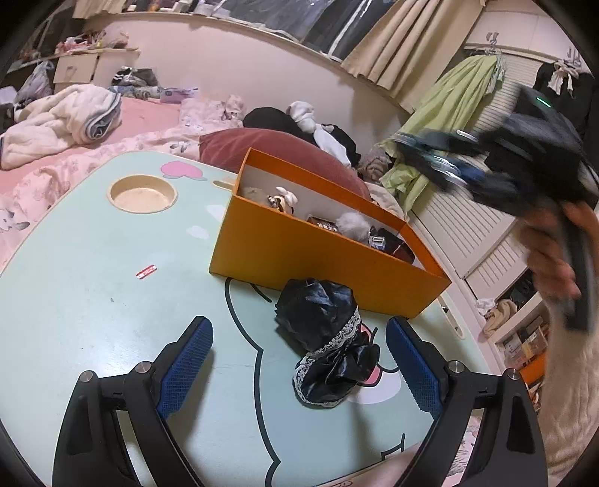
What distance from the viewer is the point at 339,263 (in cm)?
17.4

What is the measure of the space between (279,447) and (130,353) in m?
0.098

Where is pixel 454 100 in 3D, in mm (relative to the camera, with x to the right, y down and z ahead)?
(754, -750, 737)

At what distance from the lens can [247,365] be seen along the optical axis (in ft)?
0.420

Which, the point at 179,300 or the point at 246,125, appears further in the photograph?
the point at 246,125

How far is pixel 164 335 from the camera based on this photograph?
11.4cm

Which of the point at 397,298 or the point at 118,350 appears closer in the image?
the point at 118,350

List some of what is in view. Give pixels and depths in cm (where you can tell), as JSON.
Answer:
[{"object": "round recessed cup holder", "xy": [142, 193], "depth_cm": 19.9}, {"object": "cream sleeve", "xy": [568, 393]}, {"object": "small red-and-white scrap", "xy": [145, 271], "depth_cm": 13.7}, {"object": "mint-green table", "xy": [75, 299]}]

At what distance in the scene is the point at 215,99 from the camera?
108.7cm

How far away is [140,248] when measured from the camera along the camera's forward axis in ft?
0.484

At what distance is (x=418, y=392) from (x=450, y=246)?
101.7 centimetres

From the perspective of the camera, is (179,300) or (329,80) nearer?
(179,300)

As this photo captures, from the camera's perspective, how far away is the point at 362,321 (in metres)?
0.211

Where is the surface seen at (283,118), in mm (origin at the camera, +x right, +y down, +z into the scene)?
(-72, -641, 955)

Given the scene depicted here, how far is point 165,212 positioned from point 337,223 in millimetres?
205

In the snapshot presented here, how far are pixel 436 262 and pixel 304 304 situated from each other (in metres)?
0.201

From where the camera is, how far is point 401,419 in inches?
5.42

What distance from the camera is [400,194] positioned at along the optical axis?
1088 mm
